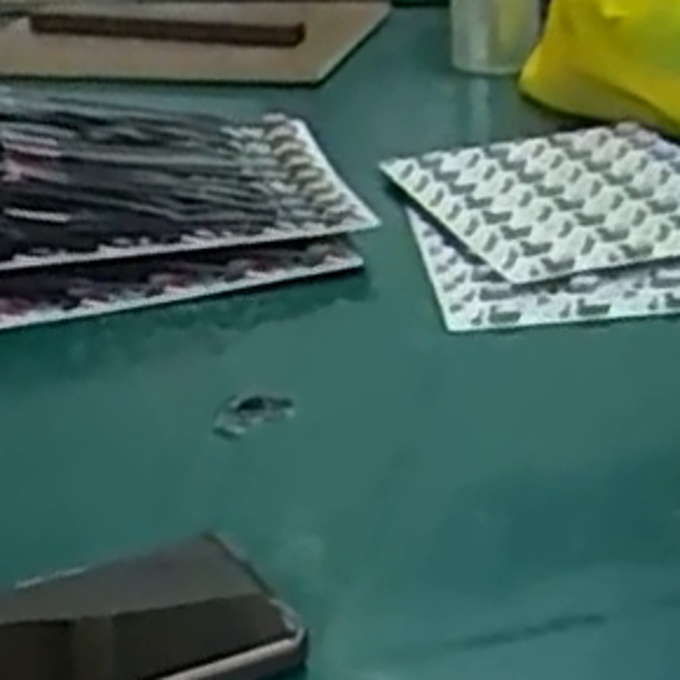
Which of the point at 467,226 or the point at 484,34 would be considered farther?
the point at 484,34

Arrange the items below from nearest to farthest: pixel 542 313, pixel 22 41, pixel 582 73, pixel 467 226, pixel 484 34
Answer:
pixel 542 313 → pixel 467 226 → pixel 582 73 → pixel 484 34 → pixel 22 41

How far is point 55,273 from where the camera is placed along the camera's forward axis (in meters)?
0.722

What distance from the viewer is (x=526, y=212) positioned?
2.490ft

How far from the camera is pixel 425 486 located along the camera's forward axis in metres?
0.702

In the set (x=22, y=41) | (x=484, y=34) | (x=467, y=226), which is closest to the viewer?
(x=467, y=226)

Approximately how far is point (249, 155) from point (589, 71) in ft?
0.713

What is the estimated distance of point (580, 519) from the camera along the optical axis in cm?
68.9

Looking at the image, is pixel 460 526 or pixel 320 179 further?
pixel 320 179

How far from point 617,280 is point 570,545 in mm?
125

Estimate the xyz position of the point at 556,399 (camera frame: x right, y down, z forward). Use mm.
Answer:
(97, 27, 671)

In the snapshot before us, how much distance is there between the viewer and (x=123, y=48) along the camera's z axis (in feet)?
3.879

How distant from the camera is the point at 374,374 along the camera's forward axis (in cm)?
68.7

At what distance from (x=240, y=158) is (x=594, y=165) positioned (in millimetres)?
199

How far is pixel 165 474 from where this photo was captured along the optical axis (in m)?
0.742

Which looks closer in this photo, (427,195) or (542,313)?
(542,313)

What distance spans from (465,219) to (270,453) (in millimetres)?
157

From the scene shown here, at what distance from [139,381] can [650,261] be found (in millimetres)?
244

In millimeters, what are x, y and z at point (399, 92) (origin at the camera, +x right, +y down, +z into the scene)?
(41, -171, 1051)

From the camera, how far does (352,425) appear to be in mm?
697

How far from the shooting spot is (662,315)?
66.5cm

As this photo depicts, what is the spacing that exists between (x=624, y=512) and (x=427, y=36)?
586 millimetres

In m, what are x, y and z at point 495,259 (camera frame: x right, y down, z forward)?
(0.074, -0.038, 0.716)
